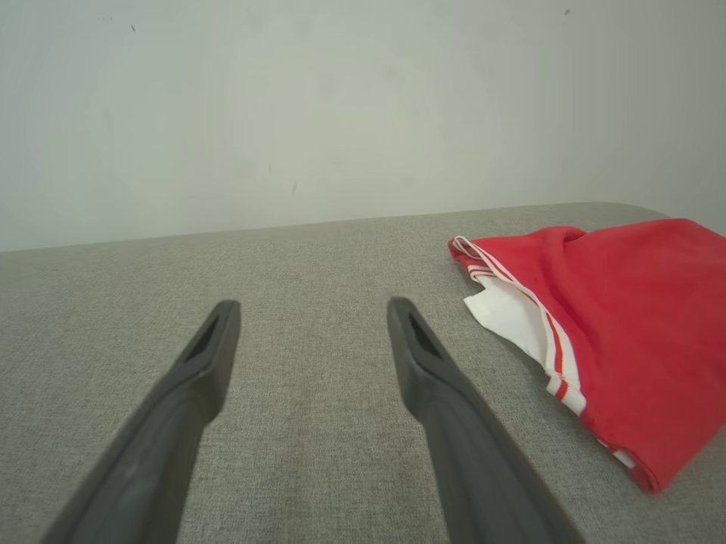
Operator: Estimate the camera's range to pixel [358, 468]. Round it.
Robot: Roughly 17 centimetres from the viewpoint.
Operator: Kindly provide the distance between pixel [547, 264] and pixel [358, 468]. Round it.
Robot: My estimate is 18 centimetres.
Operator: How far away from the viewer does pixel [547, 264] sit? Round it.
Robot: 26 centimetres or so.
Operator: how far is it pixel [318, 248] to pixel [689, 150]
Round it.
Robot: Estimated: 55 centimetres.
